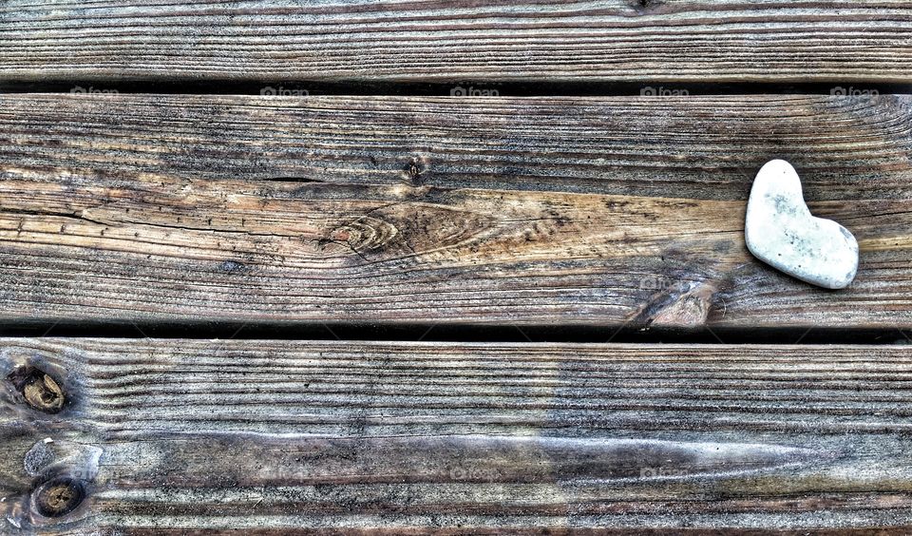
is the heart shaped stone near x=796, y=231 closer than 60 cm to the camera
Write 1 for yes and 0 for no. 1
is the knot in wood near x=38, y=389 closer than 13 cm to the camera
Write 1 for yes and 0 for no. 0
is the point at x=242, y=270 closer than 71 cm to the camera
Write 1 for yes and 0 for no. 1
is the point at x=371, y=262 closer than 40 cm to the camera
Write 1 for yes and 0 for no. 1
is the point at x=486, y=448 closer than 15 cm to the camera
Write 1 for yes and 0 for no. 0
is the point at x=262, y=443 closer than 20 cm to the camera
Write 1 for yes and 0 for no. 0
